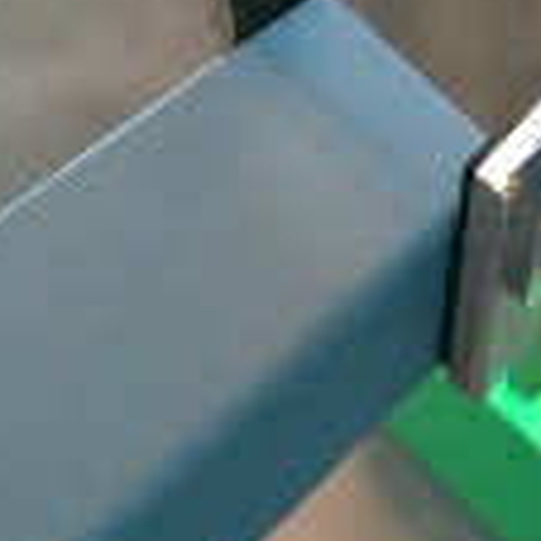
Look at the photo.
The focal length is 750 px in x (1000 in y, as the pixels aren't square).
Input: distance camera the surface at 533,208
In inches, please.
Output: about 4.1in
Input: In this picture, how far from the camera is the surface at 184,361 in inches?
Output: about 4.0in
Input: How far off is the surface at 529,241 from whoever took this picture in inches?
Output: about 4.2in
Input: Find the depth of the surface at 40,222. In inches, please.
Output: about 4.6in
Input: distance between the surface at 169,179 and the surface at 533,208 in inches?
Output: about 2.2in
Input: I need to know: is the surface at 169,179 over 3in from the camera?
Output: yes
